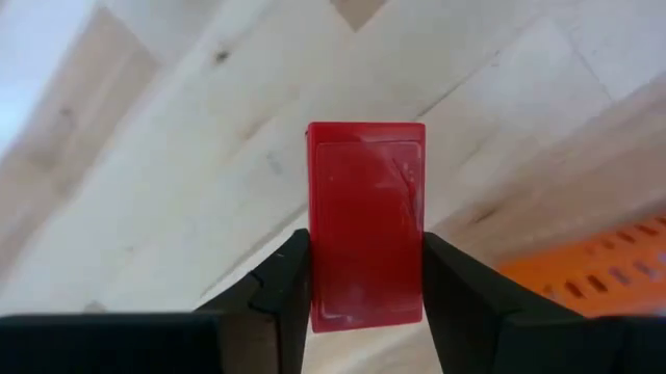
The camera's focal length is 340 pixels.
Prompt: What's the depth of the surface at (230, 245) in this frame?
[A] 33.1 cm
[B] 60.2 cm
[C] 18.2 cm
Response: [C] 18.2 cm

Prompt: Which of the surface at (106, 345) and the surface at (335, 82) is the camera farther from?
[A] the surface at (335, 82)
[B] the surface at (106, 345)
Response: [A] the surface at (335, 82)

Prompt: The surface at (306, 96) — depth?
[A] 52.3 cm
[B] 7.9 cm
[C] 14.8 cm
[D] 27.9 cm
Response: [C] 14.8 cm

